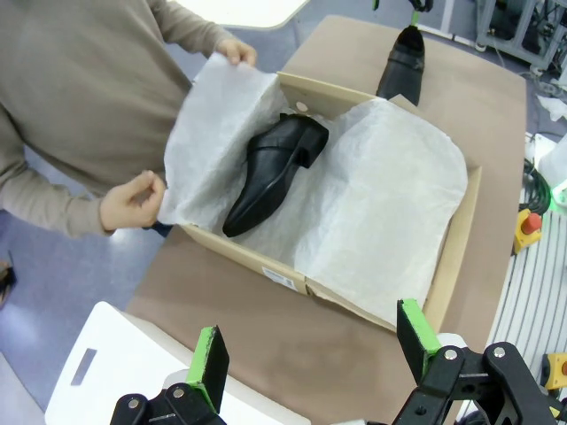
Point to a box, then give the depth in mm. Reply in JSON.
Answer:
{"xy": [454, 257], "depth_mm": 430}

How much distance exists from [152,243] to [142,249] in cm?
6.9

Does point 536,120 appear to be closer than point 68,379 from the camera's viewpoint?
No

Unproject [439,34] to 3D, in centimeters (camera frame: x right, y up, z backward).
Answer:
(119.6, 155.5, -203.3)

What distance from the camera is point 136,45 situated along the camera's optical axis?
1.456ft

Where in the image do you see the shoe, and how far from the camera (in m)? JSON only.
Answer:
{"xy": [270, 169], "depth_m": 0.472}

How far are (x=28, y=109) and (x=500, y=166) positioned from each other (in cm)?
85.5

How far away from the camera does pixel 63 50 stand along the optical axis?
340mm

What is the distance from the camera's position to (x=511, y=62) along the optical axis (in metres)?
1.818

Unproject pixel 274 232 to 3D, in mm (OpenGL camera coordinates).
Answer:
(-27, -6, -550)

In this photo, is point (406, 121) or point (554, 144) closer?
point (406, 121)

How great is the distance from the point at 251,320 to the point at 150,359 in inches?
7.17

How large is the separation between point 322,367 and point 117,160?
19.97 inches

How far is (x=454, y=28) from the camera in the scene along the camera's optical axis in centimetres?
206.9

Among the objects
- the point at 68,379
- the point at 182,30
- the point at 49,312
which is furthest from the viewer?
the point at 49,312

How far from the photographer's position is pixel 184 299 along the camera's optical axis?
0.526 m

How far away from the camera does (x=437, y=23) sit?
208.7 cm

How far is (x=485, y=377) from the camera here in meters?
0.081

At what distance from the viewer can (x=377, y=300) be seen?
385mm
